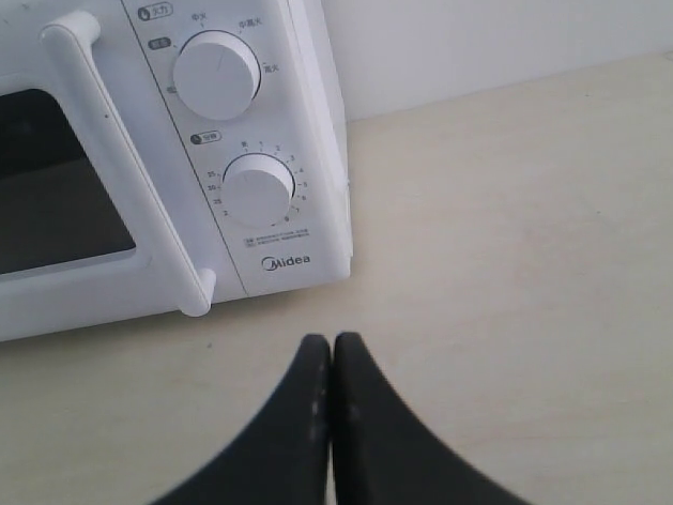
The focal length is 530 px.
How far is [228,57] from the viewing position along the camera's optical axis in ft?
0.918

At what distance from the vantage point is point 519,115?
1.946 feet

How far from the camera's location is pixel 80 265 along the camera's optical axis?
0.403 meters

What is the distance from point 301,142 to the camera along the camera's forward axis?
327 millimetres

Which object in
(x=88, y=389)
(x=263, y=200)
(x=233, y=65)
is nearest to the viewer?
(x=233, y=65)

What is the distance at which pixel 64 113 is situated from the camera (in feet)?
0.950

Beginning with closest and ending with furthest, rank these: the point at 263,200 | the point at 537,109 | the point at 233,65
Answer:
the point at 233,65, the point at 263,200, the point at 537,109

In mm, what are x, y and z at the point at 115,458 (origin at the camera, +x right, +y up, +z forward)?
(-142, -132, 347)

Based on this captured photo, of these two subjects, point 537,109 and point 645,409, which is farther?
point 537,109

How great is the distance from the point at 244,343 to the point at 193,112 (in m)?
0.177

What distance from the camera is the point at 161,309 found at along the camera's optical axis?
0.407m

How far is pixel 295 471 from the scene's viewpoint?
0.223ft

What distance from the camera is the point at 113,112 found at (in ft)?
0.929

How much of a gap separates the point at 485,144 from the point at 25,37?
425 mm

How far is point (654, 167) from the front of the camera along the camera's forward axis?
1.515ft

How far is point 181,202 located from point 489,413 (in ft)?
0.776

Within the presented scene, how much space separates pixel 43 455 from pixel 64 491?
0.132ft

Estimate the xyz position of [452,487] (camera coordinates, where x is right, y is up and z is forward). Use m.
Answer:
(0.014, -0.028, 0.065)

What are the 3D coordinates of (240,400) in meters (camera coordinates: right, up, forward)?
(-0.065, -0.100, 0.361)

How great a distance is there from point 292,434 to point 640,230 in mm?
406

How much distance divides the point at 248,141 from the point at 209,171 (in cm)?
3.6

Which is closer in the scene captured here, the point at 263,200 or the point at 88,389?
the point at 263,200
